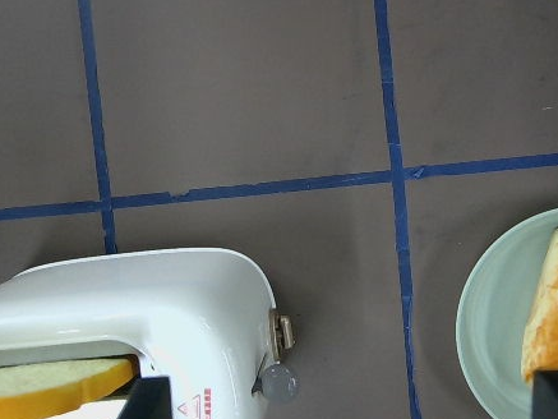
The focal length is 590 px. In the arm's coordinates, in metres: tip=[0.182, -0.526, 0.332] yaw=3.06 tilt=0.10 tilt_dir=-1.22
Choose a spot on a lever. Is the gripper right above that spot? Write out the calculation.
Lever: pixel (285, 331)
Going straight down, the gripper lands at: (337, 240)
Gap right in the image ≈ -0.042 m
Gap up in the image ≈ -0.065 m
Image right, in the arm's axes = (cos(yaw), sin(yaw)) = (cos(3.06), sin(3.06)) = (-0.997, 0.082)
Image up, in the arm's axes = (-sin(yaw), cos(yaw)) = (-0.082, -0.997)
Move = gap right * image right + gap up * image up = -0.042 * (-0.997, 0.082) + (-0.065) * (-0.082, -0.997) = (0.047, 0.061) m
New position = tip + move = (0.182, -0.526) + (0.047, 0.061) = (0.229, -0.465) m
Length of the move = sqrt(0.047^2 + 0.061^2) = 0.077 m
Lined up (within 0.02 m)? 0.077 >= 0.02, so no
